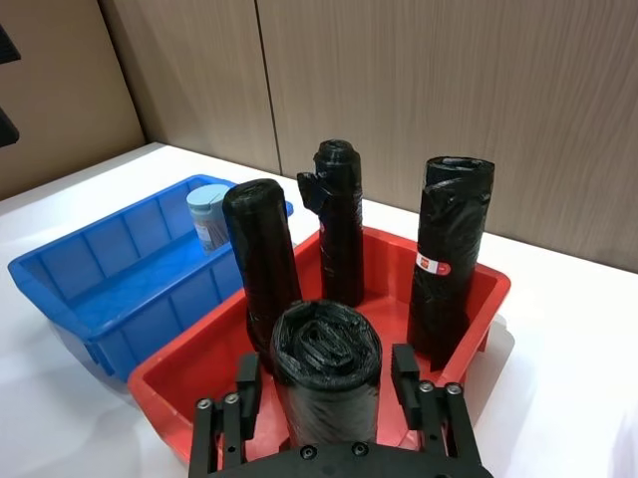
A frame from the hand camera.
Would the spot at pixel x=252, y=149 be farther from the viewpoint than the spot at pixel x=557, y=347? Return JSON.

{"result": true}

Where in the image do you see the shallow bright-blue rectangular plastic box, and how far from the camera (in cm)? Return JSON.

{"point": [111, 274], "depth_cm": 46.1}

